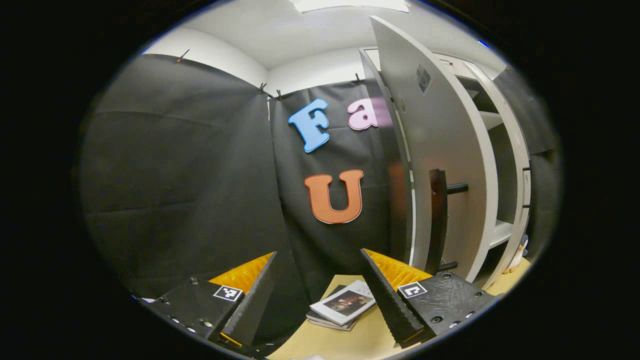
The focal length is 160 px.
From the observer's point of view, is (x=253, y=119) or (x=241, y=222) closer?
(x=241, y=222)

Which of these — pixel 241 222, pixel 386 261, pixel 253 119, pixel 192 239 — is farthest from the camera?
pixel 253 119

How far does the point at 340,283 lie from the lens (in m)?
0.745

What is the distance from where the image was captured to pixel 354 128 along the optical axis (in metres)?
0.818

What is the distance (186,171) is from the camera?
422 millimetres

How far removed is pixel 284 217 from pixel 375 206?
522mm

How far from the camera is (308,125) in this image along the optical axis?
87.4 centimetres

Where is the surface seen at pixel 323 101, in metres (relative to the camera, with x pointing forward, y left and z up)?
(0.840, -0.022, 0.548)

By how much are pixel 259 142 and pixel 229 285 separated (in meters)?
0.806

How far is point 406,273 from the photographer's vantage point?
8.5 centimetres

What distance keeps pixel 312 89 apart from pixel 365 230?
3.330ft

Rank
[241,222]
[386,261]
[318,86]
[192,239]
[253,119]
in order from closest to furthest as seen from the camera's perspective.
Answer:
[386,261]
[192,239]
[241,222]
[253,119]
[318,86]

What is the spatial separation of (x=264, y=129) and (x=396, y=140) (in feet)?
2.401

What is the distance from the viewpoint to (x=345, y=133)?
83.7 centimetres

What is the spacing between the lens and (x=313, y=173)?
35.21 inches

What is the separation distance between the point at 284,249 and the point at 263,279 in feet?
2.693

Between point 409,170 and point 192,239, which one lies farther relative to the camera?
point 192,239

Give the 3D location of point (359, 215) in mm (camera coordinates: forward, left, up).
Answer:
(824, -216, -201)

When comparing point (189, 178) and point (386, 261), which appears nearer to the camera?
point (386, 261)

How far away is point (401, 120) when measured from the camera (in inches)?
12.15

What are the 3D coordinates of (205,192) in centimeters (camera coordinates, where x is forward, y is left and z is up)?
(48.9, 43.0, -4.3)

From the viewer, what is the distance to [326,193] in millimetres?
876

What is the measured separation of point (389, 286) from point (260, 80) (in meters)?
1.782
